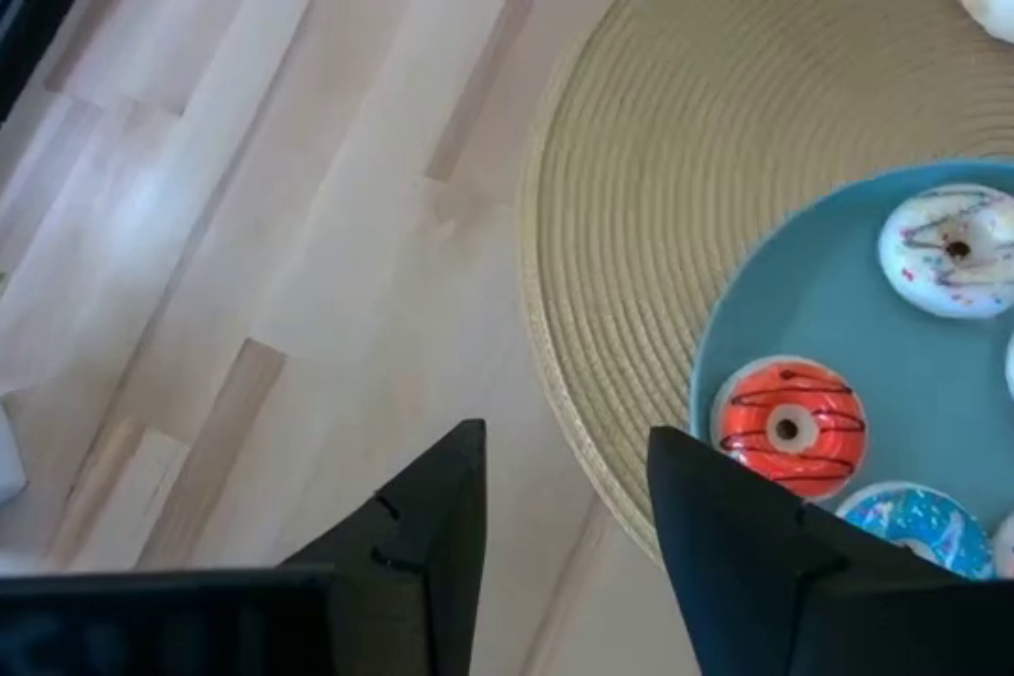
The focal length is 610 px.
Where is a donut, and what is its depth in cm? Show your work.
Position in the image: (962, 241)
Edge pixels: (961, 184), (961, 318)
Size in pixels = 318 - 184 = 134 px
True size ≈ 4.7 cm
Depth = focal length * true size / size in pixels = 610 * 4.7 / 134 = 21.4 cm
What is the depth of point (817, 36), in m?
0.25
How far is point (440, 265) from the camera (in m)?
0.26
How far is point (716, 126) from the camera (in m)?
0.25
